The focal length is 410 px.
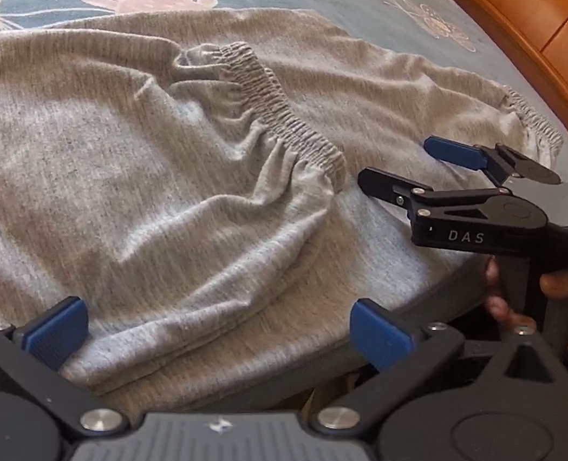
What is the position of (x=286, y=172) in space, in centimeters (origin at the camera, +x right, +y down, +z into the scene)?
(0.1, -2.8, 19.2)

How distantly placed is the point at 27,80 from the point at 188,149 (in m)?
0.096

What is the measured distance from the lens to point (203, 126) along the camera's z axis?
0.636ft

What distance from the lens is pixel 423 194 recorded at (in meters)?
0.230

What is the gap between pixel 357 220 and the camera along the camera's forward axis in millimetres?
244

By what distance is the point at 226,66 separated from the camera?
20.5 cm

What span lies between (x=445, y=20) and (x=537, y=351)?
0.820m

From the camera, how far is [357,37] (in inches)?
16.07

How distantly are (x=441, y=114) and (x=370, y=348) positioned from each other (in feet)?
1.031

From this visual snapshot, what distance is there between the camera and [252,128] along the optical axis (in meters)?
0.201

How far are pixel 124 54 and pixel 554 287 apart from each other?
0.980ft

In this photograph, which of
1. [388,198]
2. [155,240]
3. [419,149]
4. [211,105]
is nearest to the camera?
[155,240]

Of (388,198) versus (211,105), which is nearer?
(211,105)

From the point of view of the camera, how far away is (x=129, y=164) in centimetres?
17.6

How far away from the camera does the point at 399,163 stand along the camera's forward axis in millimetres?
291

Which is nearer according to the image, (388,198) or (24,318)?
(24,318)

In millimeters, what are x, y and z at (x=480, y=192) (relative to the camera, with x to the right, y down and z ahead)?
(124, -21, 231)
